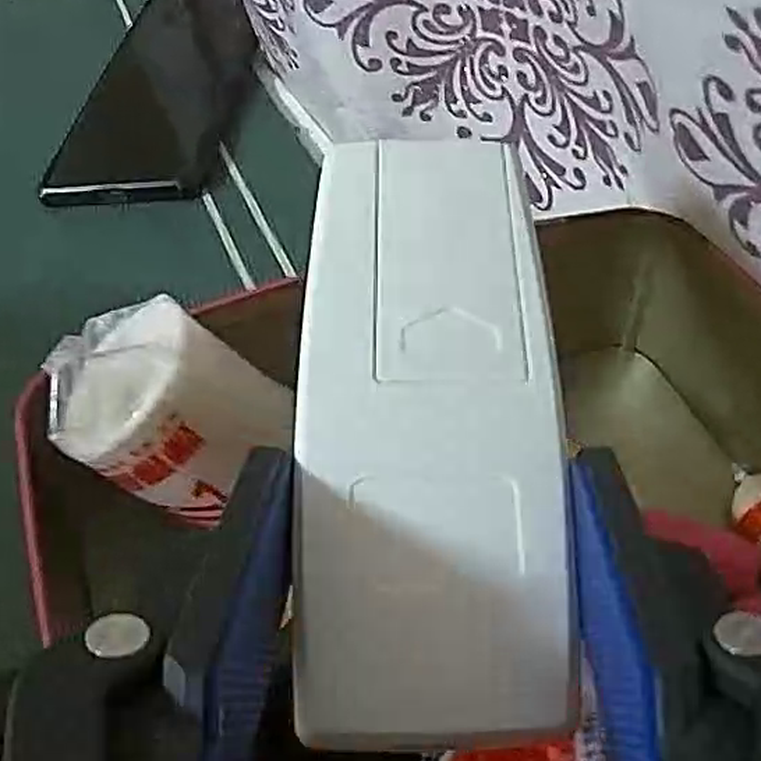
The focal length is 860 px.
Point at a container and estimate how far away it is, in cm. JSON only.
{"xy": [641, 305], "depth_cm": 24.3}
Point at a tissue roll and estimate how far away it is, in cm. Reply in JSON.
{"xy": [152, 404], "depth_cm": 15.2}
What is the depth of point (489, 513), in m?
0.110
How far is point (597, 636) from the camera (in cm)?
9.2
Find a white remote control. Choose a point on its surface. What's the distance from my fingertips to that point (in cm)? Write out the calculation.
Where the fingertips would meet: at (437, 493), depth ≈ 12.9 cm
White remote control: at (432, 446), depth ≈ 11.5 cm
Forward = object depth - fingertip depth = 11.5 - 12.9 = -1.4 cm
Right of the fingertips ≈ -0.1 cm
Down from the fingertips ≈ -1.1 cm
Total distance = √(forward² + right² + down²) = √((-1.4)² + (-0.1)² + (-1.1)²) = 1.8 cm
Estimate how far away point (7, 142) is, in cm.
37.5
